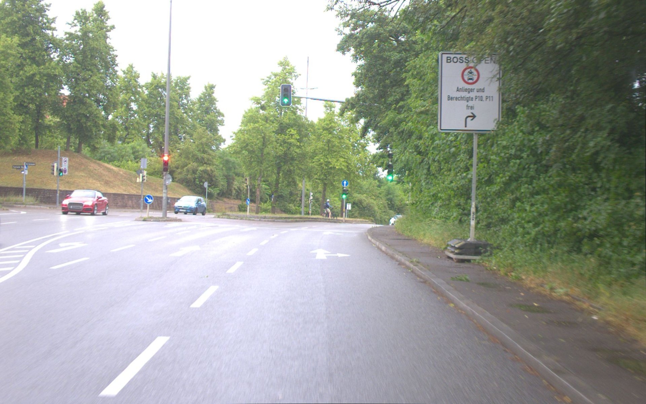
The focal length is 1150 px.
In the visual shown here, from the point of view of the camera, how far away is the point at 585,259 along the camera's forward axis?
1576cm

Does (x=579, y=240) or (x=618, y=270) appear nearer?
(x=618, y=270)

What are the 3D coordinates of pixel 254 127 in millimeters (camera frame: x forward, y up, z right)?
(78037, 4734, -4477)

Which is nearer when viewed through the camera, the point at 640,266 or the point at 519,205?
the point at 640,266

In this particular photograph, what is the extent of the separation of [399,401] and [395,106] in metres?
41.4

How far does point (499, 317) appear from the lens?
40.4 ft

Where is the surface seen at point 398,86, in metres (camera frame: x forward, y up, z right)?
(44.24, 4.24, 2.99)

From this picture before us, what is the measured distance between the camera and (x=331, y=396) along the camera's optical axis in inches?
325

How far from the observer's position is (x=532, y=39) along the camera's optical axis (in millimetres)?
15159

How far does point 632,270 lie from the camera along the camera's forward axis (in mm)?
14024

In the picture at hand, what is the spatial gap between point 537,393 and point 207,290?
334 inches

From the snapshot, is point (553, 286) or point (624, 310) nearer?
point (624, 310)

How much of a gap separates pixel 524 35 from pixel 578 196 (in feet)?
11.9

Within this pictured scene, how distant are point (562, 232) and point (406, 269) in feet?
9.28

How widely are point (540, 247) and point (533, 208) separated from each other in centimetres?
79

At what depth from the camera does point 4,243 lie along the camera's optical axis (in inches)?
1032

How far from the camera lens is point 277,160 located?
78.9m

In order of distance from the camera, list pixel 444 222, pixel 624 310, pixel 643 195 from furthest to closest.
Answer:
pixel 444 222 > pixel 643 195 > pixel 624 310

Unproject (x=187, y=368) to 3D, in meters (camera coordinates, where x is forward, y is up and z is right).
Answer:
(9.34, -1.37, -1.08)

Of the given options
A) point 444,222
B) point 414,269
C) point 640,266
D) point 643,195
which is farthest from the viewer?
point 444,222

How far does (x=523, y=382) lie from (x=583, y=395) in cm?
94

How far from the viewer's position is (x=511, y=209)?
74.9 feet

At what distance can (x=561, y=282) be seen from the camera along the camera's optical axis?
52.3 feet
